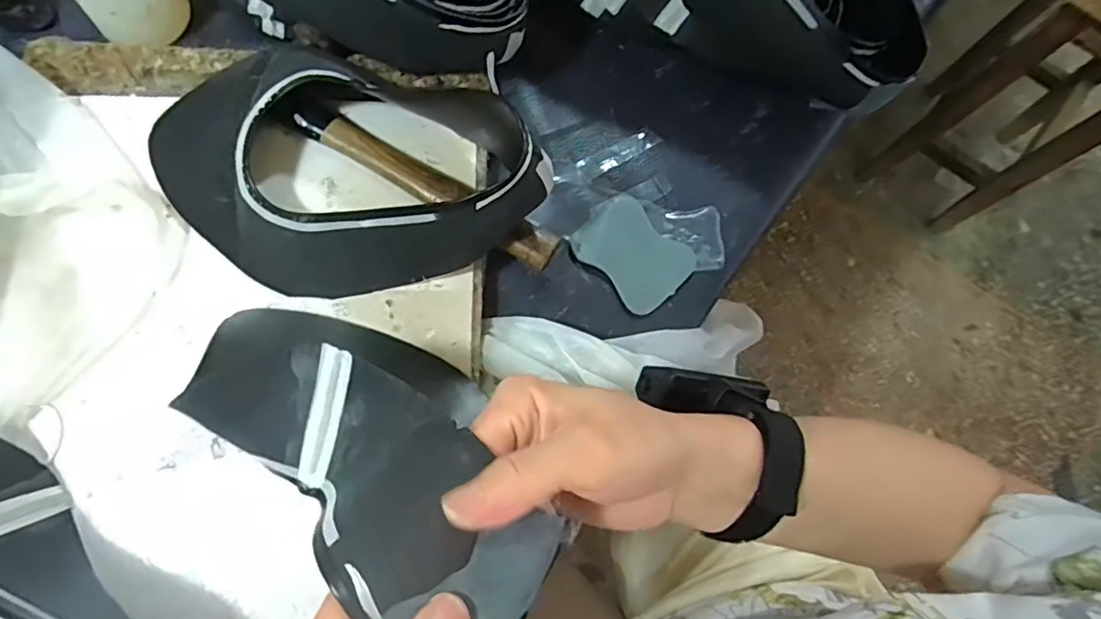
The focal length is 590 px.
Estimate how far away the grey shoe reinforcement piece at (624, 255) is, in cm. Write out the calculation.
Opposite edges: (592, 214), (674, 294)
Actual size ≈ 7.9 cm
Size in pixels = √((674 - 592)² + (294 - 214)²) = 115 px
Depth = focal length · actual size / size in pixels = 590 · 7.9 / 115 = 40.5 cm
